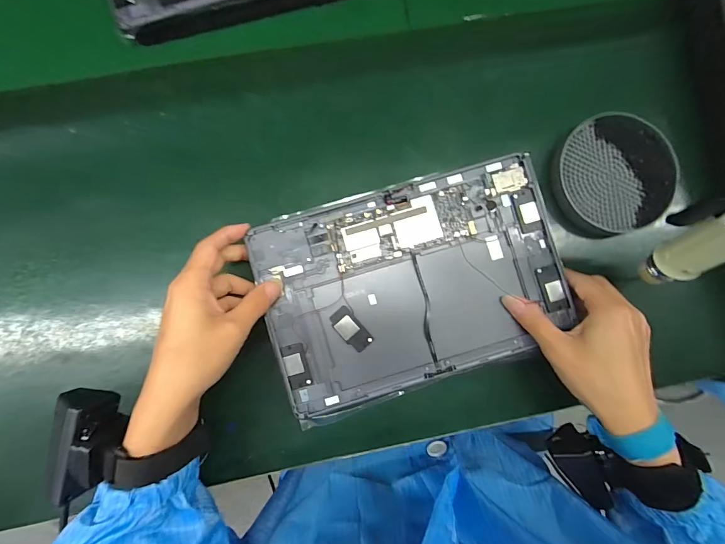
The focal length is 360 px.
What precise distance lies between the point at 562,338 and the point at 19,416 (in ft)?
1.52

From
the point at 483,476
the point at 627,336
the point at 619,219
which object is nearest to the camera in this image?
the point at 627,336

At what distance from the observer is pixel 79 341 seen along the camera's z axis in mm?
321

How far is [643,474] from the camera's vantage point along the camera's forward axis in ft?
0.90

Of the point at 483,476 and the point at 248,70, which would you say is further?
the point at 248,70

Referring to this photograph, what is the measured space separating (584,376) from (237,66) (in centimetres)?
40.6

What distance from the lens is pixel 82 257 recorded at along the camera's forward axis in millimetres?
330

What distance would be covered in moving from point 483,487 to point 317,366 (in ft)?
0.56

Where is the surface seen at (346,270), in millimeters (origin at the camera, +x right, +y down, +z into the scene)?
(-13, -2, 308)

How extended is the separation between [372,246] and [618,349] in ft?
0.67

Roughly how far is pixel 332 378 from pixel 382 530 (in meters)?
0.12

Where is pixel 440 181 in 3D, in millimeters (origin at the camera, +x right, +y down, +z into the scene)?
(69, -80, 316)

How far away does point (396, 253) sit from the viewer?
311 mm

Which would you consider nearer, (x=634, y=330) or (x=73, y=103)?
(x=634, y=330)

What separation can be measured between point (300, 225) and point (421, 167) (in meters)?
0.14

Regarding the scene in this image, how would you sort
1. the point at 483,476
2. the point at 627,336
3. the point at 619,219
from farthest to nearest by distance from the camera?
the point at 619,219
the point at 483,476
the point at 627,336

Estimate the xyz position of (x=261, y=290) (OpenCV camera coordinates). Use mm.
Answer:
(-80, 15, 284)

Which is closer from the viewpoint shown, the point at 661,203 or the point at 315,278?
the point at 315,278

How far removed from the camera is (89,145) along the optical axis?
1.093 feet

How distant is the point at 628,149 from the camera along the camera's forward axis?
1.145ft

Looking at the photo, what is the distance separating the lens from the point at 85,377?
0.32 m

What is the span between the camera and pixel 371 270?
1.017 feet

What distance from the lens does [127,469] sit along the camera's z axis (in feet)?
0.77
